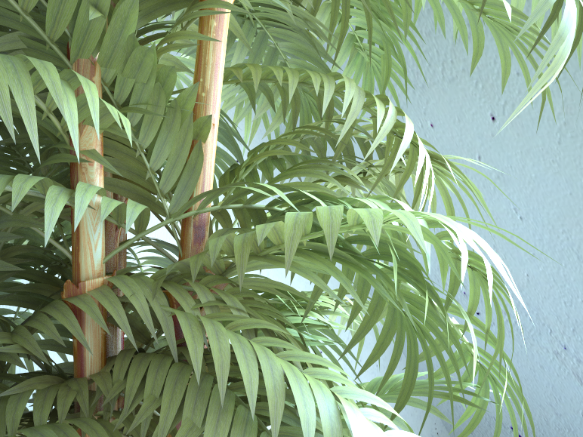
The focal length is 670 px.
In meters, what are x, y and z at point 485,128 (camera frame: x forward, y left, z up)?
(1.44, -0.41, 0.19)

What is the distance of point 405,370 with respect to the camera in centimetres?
61

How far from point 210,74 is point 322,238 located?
0.59 feet

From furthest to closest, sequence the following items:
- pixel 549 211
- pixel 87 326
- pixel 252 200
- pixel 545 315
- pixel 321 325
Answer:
1. pixel 545 315
2. pixel 549 211
3. pixel 321 325
4. pixel 252 200
5. pixel 87 326

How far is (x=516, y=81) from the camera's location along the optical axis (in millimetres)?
1320

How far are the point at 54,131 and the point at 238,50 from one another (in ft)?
1.04

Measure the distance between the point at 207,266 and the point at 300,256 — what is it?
3.0 inches

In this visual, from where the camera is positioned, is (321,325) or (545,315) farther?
(545,315)

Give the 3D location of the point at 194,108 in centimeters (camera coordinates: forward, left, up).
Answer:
(55, 8, 9)

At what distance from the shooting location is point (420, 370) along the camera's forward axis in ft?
7.30

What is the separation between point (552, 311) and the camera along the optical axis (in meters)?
1.63

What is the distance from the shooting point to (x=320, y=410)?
1.28ft

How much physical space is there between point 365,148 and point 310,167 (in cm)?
13

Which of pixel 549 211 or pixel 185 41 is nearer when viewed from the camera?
pixel 185 41

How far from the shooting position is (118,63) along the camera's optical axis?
492 millimetres

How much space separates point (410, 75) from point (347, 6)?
81cm

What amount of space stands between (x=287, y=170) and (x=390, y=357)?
1.64 meters

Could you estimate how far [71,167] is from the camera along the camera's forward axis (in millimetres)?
492

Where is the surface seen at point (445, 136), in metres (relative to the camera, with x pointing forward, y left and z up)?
(1.53, -0.35, 0.19)

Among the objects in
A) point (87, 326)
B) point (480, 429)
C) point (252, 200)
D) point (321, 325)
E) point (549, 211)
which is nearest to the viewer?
point (87, 326)

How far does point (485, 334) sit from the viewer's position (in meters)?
0.59

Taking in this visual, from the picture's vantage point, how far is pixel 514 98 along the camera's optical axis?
1.35 m

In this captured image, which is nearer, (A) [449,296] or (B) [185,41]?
(A) [449,296]
